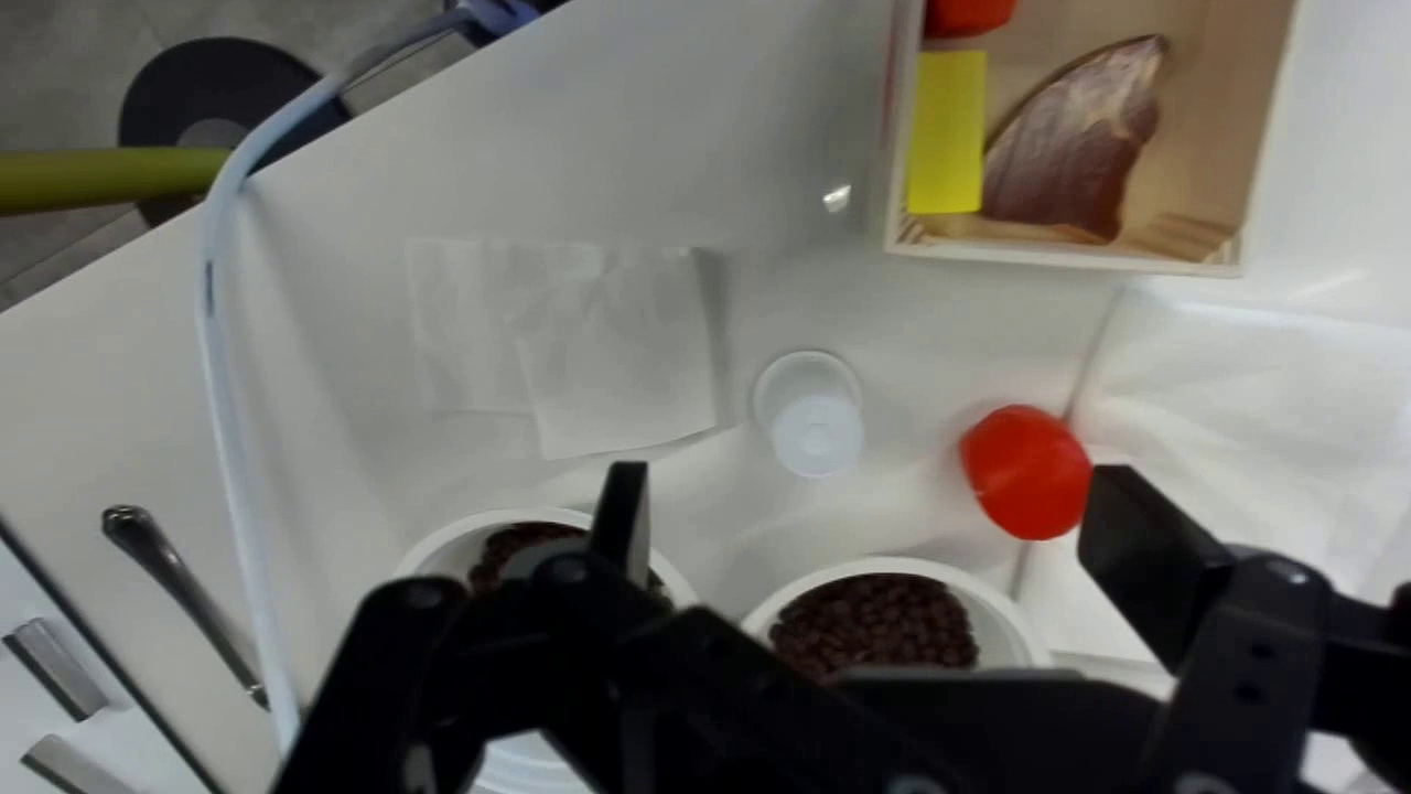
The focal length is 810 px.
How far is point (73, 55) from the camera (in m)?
1.19
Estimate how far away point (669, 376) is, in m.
0.38
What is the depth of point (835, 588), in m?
0.40
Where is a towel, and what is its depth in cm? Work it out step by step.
Location: (618, 353)
Edge pixels: (421, 351), (711, 346)
Size in the image = √((711 − 421)² + (351 − 346)²) = 290 px
Real size ≈ 13.7 cm
Distance = focal length × real size ÷ size in the image = 810 × 13.7 ÷ 290 = 38.3 cm
